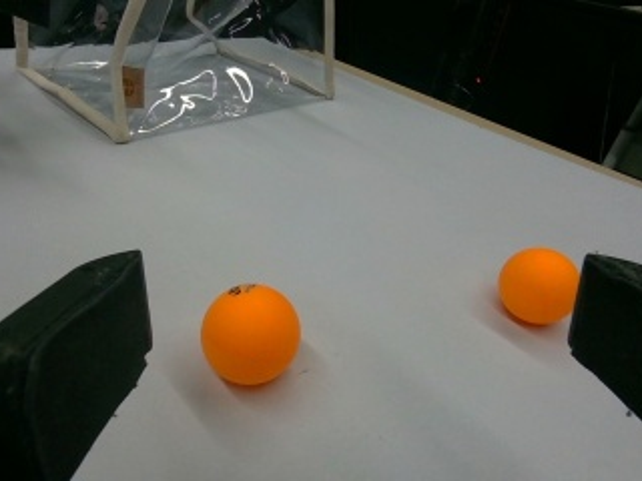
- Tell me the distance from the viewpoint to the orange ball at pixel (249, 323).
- It's roughly 163 mm from the lens.
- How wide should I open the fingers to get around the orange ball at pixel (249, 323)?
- I'd put it at 38 mm.
